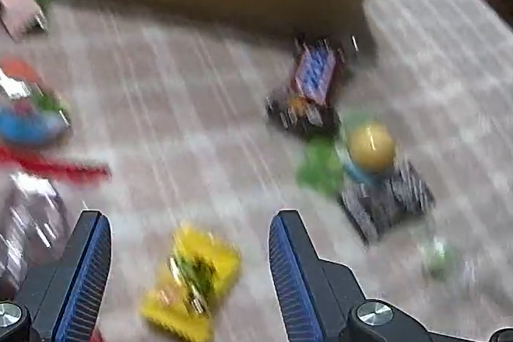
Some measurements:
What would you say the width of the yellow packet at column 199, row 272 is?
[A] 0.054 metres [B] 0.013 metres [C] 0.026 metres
[C] 0.026 metres
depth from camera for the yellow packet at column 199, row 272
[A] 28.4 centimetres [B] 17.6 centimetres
[B] 17.6 centimetres
